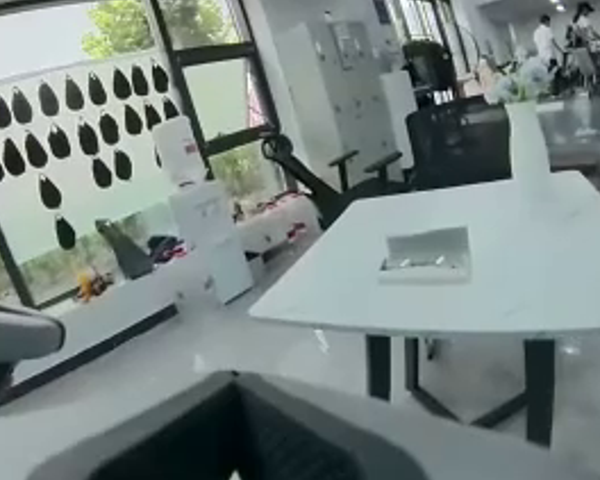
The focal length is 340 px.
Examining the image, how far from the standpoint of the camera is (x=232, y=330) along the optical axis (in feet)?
6.951

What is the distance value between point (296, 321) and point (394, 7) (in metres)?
5.925

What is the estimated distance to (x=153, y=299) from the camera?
2268 mm

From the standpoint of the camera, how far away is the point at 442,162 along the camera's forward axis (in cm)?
144.7

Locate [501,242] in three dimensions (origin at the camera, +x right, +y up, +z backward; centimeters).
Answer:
(40.4, -1.0, -65.9)

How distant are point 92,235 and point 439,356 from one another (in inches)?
92.83

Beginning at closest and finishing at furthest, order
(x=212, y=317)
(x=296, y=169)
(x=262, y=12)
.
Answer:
(x=296, y=169) → (x=212, y=317) → (x=262, y=12)

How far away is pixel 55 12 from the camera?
1.844m

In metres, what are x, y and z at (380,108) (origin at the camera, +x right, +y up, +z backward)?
(0.820, 1.280, -3.236)

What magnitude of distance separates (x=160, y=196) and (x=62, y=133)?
0.923 metres

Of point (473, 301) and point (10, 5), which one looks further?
point (10, 5)

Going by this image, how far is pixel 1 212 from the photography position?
1784 mm

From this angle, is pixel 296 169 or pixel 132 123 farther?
pixel 132 123

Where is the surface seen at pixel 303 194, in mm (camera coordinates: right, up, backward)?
(33, 396, -2990)

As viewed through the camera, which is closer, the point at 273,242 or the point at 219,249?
the point at 219,249

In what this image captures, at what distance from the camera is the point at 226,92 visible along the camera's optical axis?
296.7 cm

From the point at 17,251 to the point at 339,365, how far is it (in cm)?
218.8

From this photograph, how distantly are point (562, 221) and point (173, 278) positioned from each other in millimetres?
2159

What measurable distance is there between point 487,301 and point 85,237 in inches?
100.23

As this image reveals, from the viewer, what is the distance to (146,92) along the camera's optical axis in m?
2.441

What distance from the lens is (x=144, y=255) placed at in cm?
227.6

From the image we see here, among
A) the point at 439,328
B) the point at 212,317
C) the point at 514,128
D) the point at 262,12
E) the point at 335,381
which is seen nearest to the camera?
the point at 439,328

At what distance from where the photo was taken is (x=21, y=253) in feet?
6.259
